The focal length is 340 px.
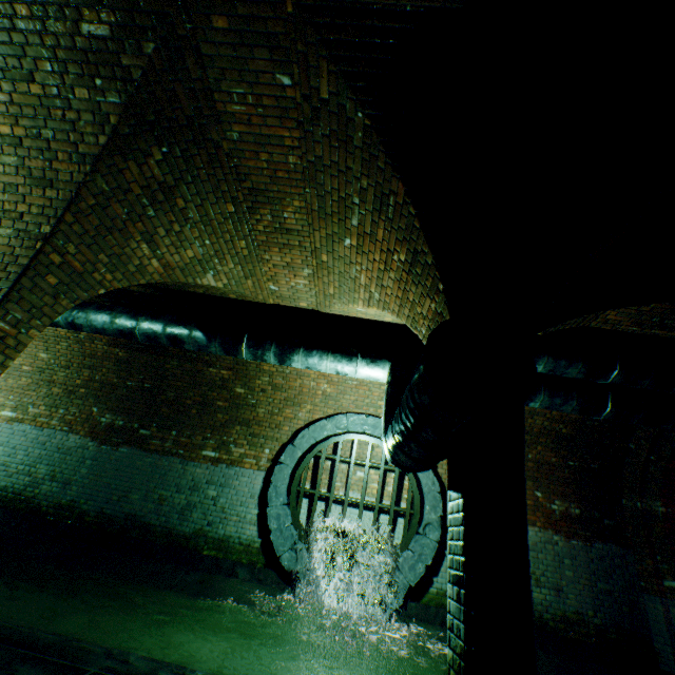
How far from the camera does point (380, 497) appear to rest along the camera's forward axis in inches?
276

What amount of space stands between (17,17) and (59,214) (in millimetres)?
1605

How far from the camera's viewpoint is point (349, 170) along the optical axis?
11.3 feet

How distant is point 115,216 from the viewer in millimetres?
3875

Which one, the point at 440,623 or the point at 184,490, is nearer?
the point at 440,623

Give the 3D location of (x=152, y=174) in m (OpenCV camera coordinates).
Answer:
(-2.05, -1.81, 3.74)

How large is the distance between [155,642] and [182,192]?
17.8 ft

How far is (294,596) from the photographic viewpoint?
598cm

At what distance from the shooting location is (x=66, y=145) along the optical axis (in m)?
3.39

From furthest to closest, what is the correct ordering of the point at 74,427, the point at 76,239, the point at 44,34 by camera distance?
the point at 74,427, the point at 76,239, the point at 44,34

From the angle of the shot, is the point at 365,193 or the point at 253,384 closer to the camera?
the point at 365,193

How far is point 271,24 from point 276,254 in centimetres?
265

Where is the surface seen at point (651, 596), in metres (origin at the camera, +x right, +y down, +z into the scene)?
(5.55, 4.58, 5.97)

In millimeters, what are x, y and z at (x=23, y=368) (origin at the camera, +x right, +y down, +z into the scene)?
(-7714, 765, 8297)

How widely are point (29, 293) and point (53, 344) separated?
591 cm

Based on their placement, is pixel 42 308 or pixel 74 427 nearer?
pixel 42 308

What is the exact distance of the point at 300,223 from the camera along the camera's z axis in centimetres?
438

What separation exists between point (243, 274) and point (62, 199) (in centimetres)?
236

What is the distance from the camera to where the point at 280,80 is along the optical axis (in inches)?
118

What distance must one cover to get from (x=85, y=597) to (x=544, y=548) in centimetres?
793

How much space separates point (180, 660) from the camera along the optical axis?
3441 millimetres

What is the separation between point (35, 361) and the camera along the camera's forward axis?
8.28m

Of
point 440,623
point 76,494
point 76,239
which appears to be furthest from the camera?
point 76,494
